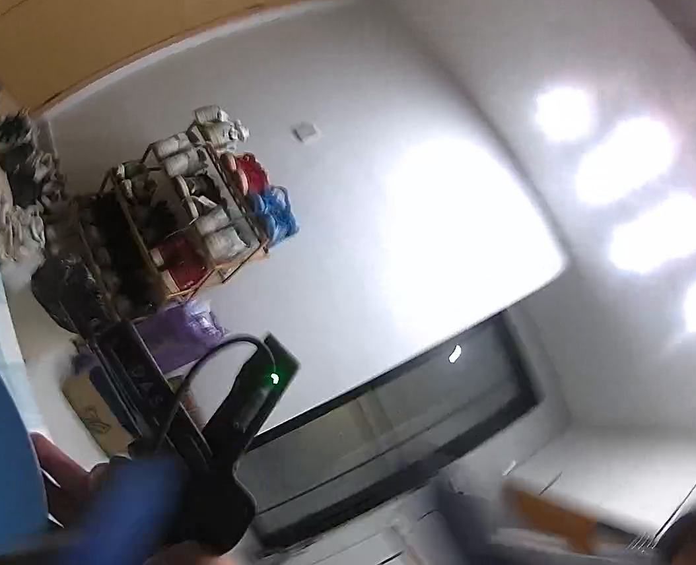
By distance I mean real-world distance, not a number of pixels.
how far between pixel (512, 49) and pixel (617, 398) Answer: 7 ft
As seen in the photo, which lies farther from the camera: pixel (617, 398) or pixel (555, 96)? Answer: pixel (617, 398)
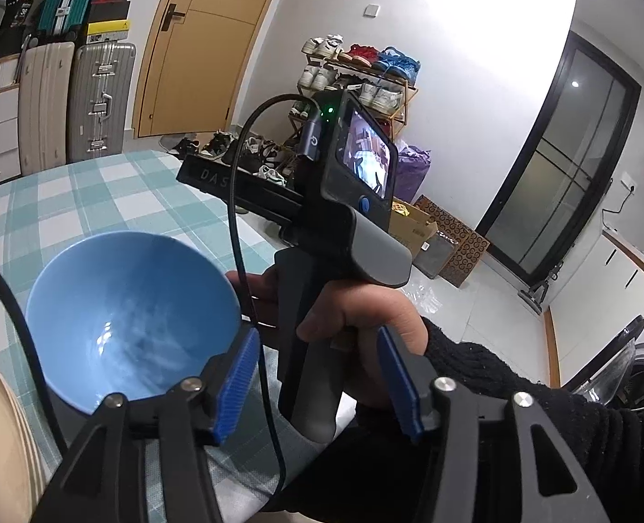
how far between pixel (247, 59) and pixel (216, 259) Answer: 7 ft
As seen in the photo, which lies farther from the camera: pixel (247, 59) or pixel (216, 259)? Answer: pixel (247, 59)
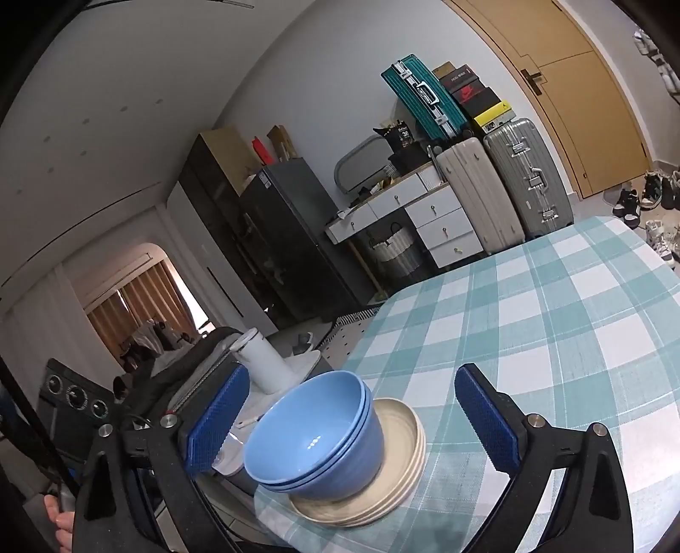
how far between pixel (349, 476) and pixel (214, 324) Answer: 13 ft
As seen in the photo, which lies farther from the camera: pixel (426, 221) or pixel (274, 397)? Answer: pixel (426, 221)
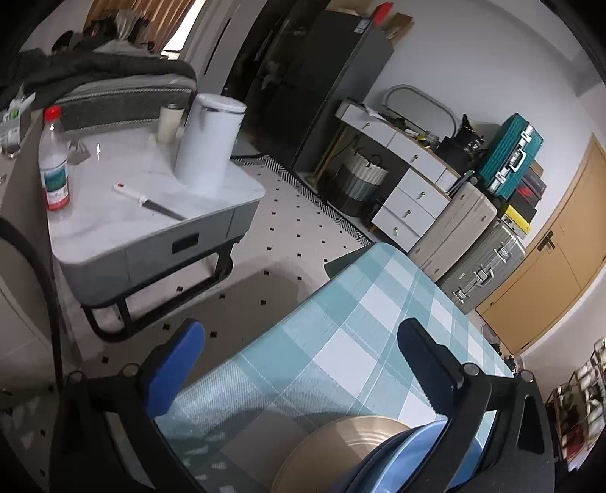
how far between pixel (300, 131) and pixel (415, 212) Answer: 4 ft
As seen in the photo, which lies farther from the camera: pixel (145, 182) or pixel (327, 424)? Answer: pixel (145, 182)
